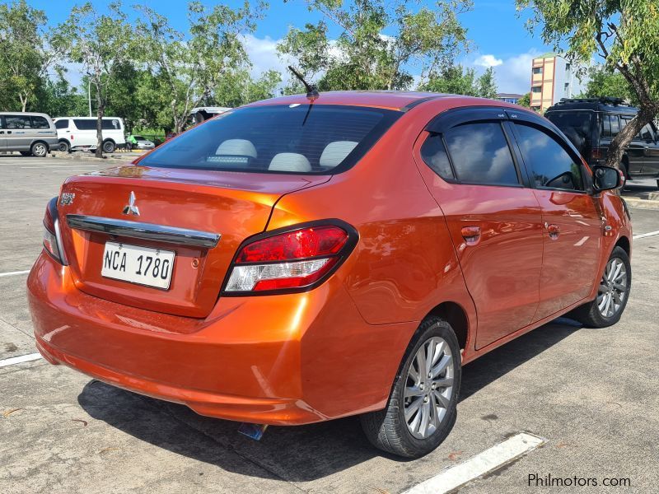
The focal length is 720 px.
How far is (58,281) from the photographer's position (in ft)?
10.4

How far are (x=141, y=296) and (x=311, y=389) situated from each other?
793mm

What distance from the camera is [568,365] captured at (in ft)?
15.1

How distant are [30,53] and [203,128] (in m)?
47.9

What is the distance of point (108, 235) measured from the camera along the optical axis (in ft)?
9.80

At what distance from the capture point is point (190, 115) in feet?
129

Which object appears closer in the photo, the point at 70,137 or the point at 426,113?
the point at 426,113

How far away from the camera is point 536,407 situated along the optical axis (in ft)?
12.7

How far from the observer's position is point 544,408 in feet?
12.6

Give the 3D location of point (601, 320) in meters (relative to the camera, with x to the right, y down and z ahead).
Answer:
(2.06, 0.56, 5.43)

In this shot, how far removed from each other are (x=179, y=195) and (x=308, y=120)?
1.02 metres

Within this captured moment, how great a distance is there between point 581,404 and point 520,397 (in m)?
0.32

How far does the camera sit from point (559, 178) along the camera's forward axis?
4.55 m

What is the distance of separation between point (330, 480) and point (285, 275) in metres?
0.98

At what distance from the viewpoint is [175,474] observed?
301 centimetres

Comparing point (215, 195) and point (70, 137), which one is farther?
point (70, 137)

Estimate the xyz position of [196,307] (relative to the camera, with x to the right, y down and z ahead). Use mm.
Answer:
(-505, 230, 2723)

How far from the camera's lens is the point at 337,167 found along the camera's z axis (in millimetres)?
3023

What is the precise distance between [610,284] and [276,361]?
12.3 ft

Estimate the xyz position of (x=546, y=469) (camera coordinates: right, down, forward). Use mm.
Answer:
(954, 979, 3152)

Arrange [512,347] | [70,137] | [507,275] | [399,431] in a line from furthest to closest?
[70,137], [512,347], [507,275], [399,431]

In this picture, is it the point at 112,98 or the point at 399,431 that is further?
the point at 112,98

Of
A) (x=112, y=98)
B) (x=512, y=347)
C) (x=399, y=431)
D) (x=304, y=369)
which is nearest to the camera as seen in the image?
(x=304, y=369)
